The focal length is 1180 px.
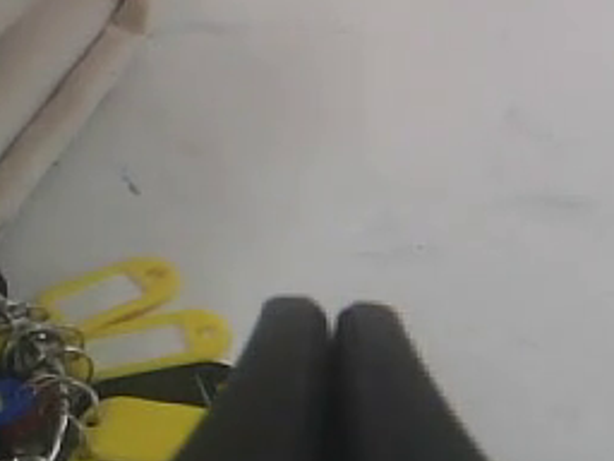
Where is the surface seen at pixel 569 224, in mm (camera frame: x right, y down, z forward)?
(93, -2, 420)

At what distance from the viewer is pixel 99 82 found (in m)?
0.440

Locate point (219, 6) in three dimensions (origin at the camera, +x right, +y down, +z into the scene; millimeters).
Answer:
(-39, -99, 516)

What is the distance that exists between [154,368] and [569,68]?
0.790ft

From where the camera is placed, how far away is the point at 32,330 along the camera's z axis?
35.1 centimetres

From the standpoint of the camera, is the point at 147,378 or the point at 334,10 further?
the point at 334,10

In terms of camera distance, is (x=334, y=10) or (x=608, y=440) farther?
(x=334, y=10)

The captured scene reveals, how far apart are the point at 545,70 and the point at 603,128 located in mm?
44

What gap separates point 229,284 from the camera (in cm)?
38.4

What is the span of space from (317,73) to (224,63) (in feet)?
0.127

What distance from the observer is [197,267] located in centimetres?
38.9

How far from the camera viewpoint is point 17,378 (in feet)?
1.102

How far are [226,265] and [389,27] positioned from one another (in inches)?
6.70

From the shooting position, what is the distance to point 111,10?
0.458 metres

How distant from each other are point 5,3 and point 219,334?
0.390 feet

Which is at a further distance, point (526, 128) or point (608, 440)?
point (526, 128)

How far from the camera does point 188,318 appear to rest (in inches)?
14.60

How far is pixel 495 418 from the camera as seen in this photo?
13.84 inches

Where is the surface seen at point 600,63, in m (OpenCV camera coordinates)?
(0.127, -0.072, 0.505)

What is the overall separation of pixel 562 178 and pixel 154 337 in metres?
0.169

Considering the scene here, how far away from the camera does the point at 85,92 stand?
16.97 inches
